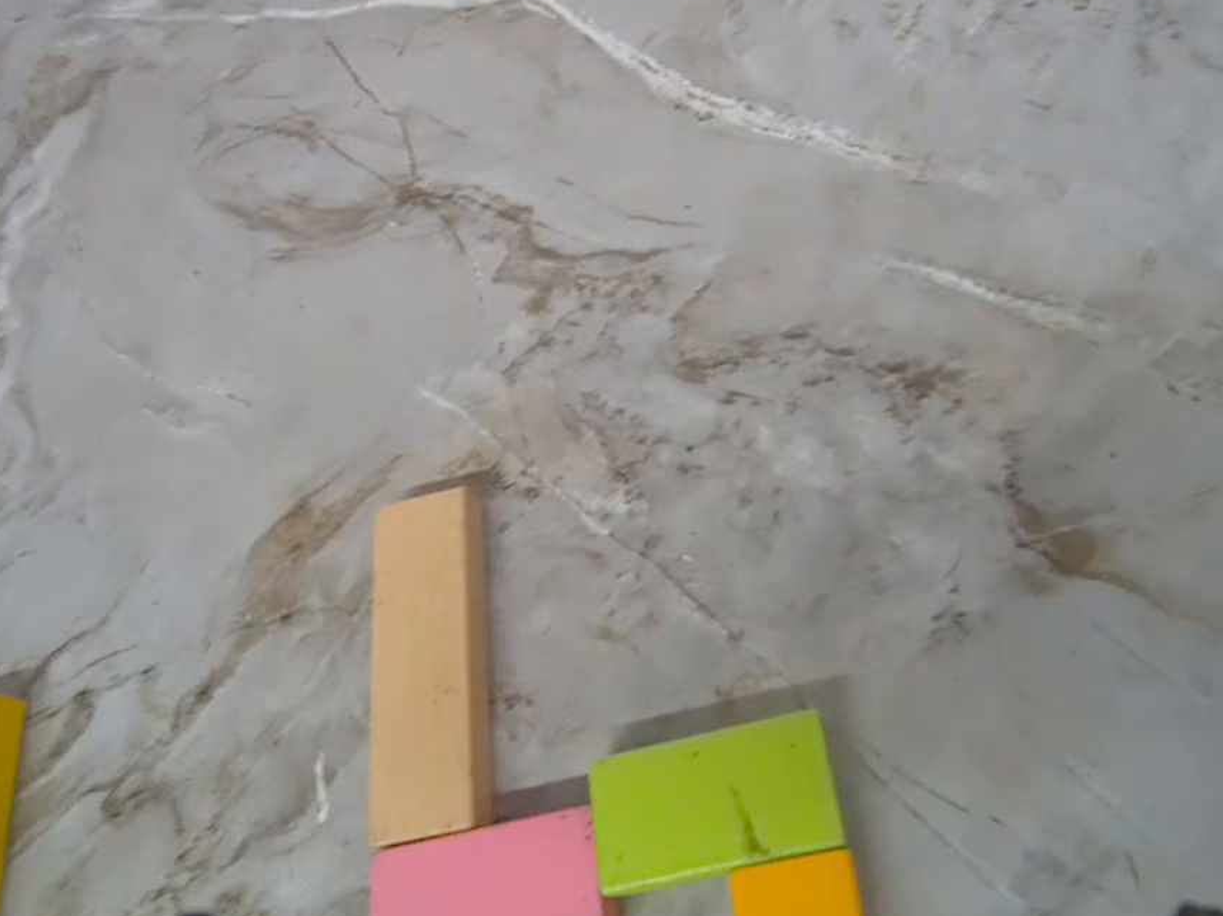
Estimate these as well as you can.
how long is the thing, the green block located at 708,805
Report lengths in cm. Return JSON. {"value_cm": 5.9}
